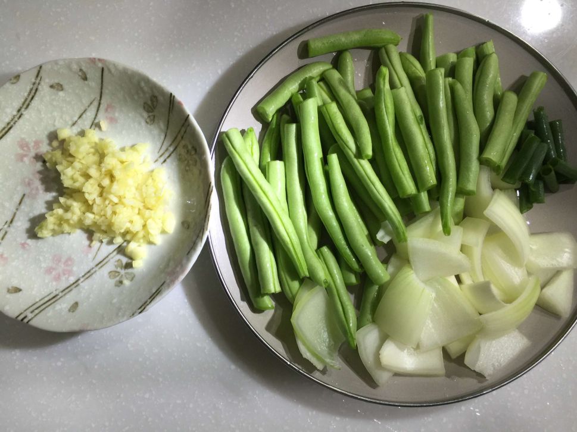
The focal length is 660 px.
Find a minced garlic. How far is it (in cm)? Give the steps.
Pixel: (108, 193)
Edges: (46, 152), (171, 231)
Span in pixels = sqrt((171 - 46)^2 + (231 - 152)^2) = 148 px
Real span ≈ 7.9 cm
Distance from the camera = focal length * real span / span in pixels = 660 * 7.9 / 148 = 35.2 cm
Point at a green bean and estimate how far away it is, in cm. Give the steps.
Pixel: (321, 181)
Edges: (303, 102), (353, 269)
Span in pixels = sqrt((353 - 303)^2 + (269 - 102)^2) = 174 px
Real span ≈ 9.3 cm
Distance from the camera = focal length * real span / span in pixels = 660 * 9.3 / 174 = 35.3 cm
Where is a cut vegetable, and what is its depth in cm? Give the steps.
Pixel: (404, 307)
Edges: (399, 341), (409, 266)
Span in pixels = sqrt((409 - 399)^2 + (341 - 266)^2) = 76 px
Real span ≈ 4.0 cm
Distance from the camera = focal length * real span / span in pixels = 660 * 4.0 / 76 = 34.7 cm
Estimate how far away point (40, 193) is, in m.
0.362
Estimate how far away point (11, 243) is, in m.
0.354
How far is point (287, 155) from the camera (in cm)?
36.0
